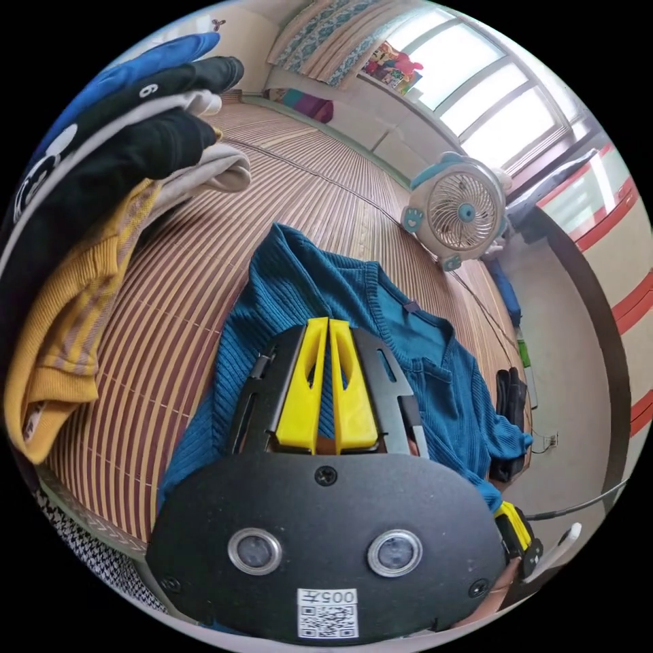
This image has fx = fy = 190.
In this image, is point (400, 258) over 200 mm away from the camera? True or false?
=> true
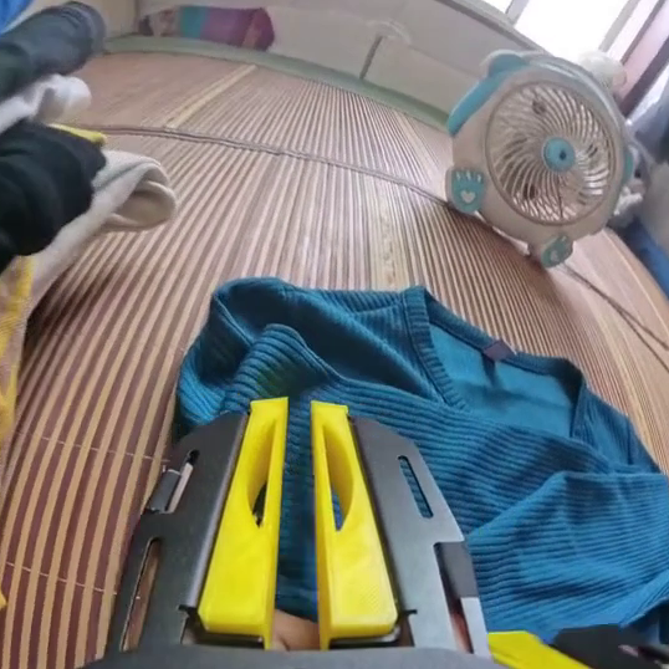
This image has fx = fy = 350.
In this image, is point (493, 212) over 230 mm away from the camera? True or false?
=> true
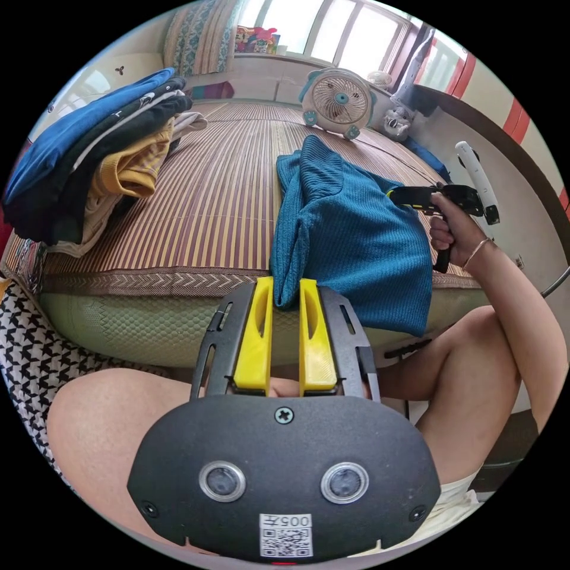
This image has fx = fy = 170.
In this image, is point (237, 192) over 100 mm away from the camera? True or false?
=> true
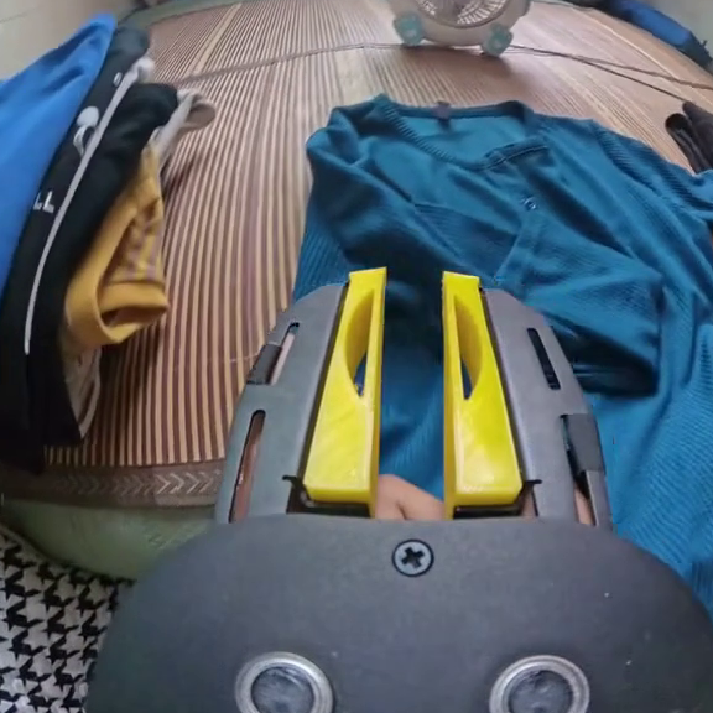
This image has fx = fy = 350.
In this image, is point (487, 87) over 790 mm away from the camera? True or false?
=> false
